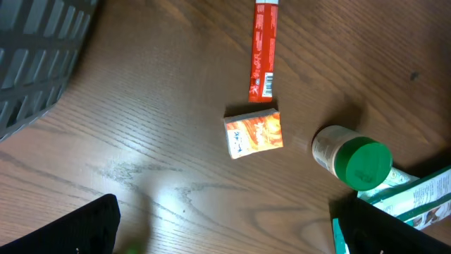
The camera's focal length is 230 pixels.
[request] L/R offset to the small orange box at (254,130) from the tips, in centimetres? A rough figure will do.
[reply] 4 cm right
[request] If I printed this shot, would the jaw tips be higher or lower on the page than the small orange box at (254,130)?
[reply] lower
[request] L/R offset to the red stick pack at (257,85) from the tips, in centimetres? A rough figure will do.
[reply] 4 cm right
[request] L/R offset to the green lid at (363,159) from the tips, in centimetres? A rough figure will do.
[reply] 17 cm right
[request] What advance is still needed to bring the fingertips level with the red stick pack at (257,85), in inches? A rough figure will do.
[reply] 9 in
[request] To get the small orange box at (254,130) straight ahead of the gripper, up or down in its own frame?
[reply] down
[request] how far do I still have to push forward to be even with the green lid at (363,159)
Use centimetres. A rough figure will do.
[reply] 16 cm
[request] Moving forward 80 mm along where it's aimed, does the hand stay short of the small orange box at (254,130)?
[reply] yes
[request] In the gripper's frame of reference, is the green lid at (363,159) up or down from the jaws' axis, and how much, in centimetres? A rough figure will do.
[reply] 8 cm down
